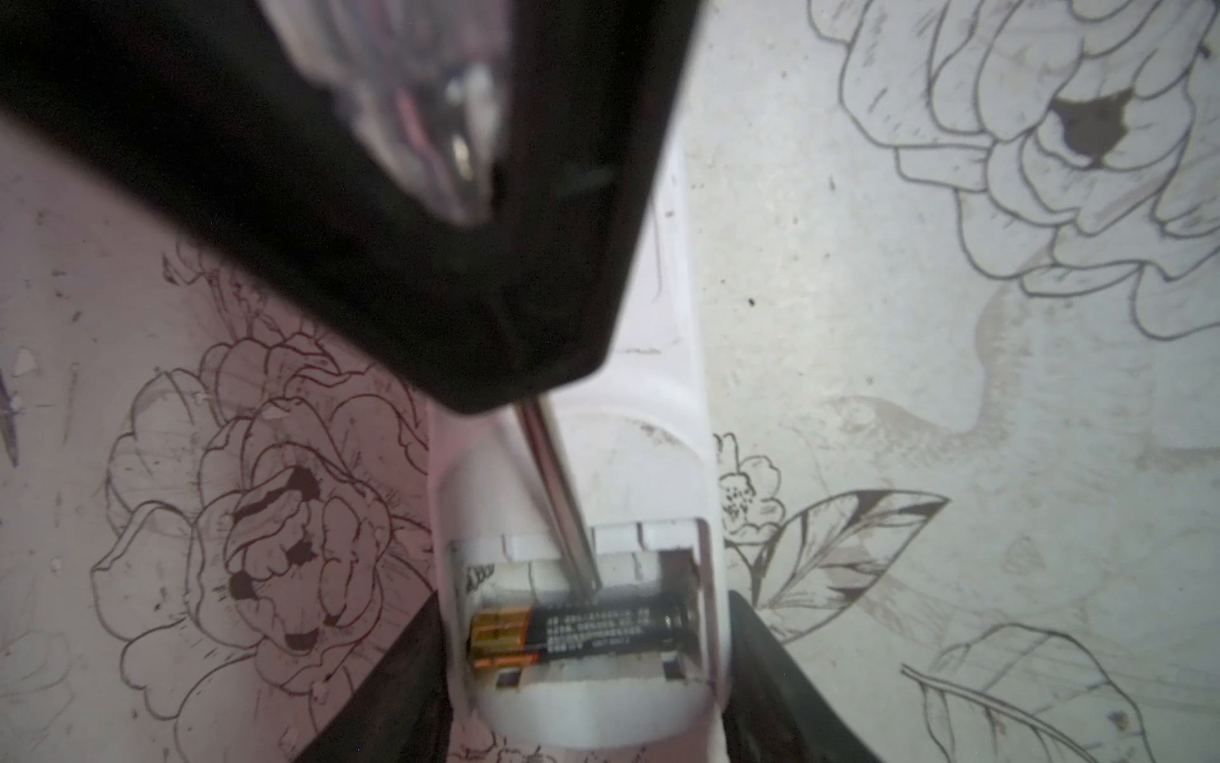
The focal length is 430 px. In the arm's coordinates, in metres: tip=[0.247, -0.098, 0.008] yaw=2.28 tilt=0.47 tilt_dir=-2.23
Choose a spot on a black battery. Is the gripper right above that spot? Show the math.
Black battery: pixel (595, 624)
Going straight down, the gripper lands at: (582, 620)
Gap right in the image ≈ 0.004 m
Gap up in the image ≈ 0.006 m
Image right, in the arm's axes = (cos(yaw), sin(yaw)) = (cos(2.28), sin(2.28)) = (-0.651, 0.759)
Image up, in the arm's axes = (-sin(yaw), cos(yaw)) = (-0.759, -0.651)
Move = gap right × image right + gap up × image up = 0.004 × (-0.651, 0.759) + 0.006 × (-0.759, -0.651) = (-0.007, -0.001) m
Target = tip + move = (0.247, -0.098) + (-0.007, -0.001) = (0.240, -0.099) m
Length of the move = √((-0.007)² + (-0.001)²) = 0.007 m
Lined up (within 0.02 m)? 0.007 < 0.02, so yes
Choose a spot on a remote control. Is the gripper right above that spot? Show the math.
Remote control: pixel (634, 475)
Going straight down, the gripper lands at: (582, 620)
Gap right in the image ≈ 0.012 m
Gap up in the image ≈ 0.034 m
Image right, in the arm's axes = (cos(yaw), sin(yaw)) = (cos(2.28), sin(2.28)) = (-0.651, 0.759)
Image up, in the arm's axes = (-sin(yaw), cos(yaw)) = (-0.759, -0.651)
Move = gap right × image right + gap up × image up = 0.012 × (-0.651, 0.759) + 0.034 × (-0.759, -0.651) = (-0.034, -0.013) m
Target = tip + move = (0.247, -0.098) + (-0.034, -0.013) = (0.213, -0.111) m
Length of the move = √((-0.034)² + (-0.013)²) = 0.036 m
Lined up (within 0.02 m)? 0.036 ≥ 0.02, so no
